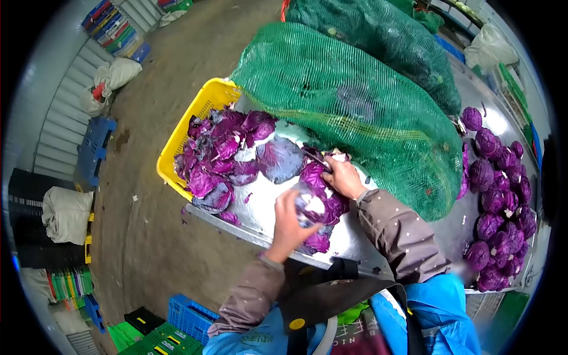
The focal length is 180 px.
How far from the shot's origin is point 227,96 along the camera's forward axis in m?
0.963

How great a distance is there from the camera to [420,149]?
0.352 m

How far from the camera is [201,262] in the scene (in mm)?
1287

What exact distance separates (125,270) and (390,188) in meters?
2.582

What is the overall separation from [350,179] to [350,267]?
0.647 feet

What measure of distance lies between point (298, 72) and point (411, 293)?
19.80 inches

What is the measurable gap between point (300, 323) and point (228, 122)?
540 millimetres

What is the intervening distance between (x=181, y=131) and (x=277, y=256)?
0.828 metres

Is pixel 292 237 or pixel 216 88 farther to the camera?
pixel 216 88

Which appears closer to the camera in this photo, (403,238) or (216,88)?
(403,238)

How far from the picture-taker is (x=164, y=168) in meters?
0.819

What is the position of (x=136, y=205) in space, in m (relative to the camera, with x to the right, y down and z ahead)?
(-1.477, 0.244, 1.457)

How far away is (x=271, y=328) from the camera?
0.211 meters

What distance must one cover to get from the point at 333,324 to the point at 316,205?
0.781ft

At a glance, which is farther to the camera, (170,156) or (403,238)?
(170,156)

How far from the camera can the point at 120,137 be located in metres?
1.636

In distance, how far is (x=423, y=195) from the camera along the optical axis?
1.105 feet

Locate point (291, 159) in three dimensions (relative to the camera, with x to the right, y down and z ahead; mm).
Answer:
(34, -59, 474)

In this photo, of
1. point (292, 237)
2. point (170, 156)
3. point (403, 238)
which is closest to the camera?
point (403, 238)

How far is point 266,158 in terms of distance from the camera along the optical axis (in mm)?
480

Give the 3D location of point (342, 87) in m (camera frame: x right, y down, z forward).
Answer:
(0.151, -0.221, 0.366)

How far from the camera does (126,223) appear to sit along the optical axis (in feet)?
4.820

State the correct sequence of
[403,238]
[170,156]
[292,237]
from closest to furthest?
[403,238] → [292,237] → [170,156]
